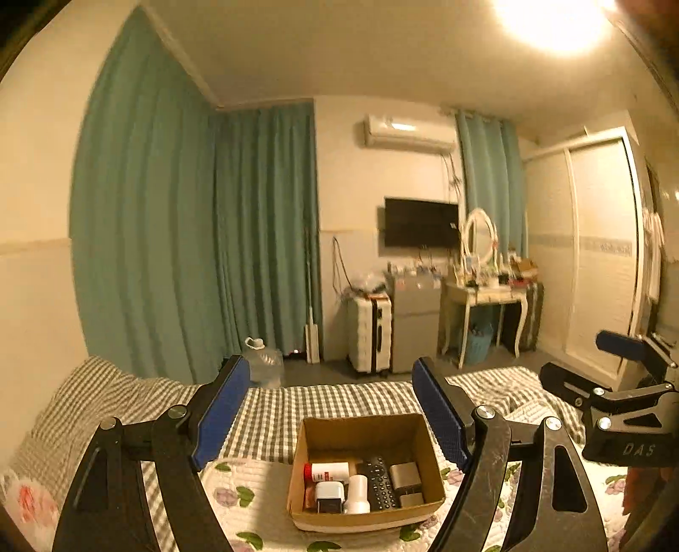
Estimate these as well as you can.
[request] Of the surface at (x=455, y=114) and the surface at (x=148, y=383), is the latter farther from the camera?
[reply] No.
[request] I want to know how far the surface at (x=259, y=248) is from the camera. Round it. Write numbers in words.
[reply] Two hundred twenty centimetres.
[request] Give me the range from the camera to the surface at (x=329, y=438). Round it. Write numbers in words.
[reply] Forty-three centimetres.
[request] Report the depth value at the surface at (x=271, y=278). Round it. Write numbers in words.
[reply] Two hundred twenty-seven centimetres.
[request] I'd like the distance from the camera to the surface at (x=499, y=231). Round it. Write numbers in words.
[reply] Two hundred fourteen centimetres.
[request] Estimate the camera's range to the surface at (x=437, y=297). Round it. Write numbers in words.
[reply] One hundred ninety-four centimetres.
